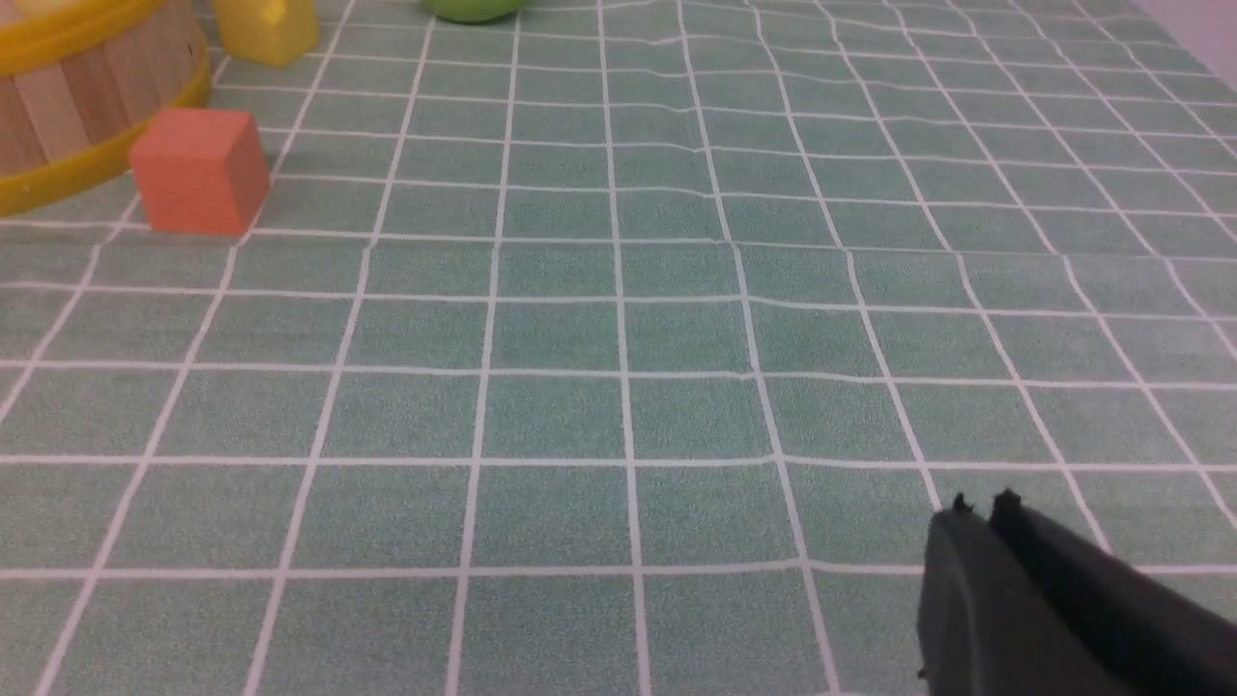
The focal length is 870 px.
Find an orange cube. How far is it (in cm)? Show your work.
Location: (199, 169)
Opposite edges: (200, 108), (200, 234)
Apparent span = 234 − 108 = 126 px
Real span ≈ 4.8 cm
Distance from the camera = focal length × real span / apparent span = 870 × 4.8 / 126 = 33.1 cm
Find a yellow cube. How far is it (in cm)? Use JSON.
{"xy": [263, 29], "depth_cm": 43.7}
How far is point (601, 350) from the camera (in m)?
0.31
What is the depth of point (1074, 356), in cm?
32.9
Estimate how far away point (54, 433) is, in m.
0.27
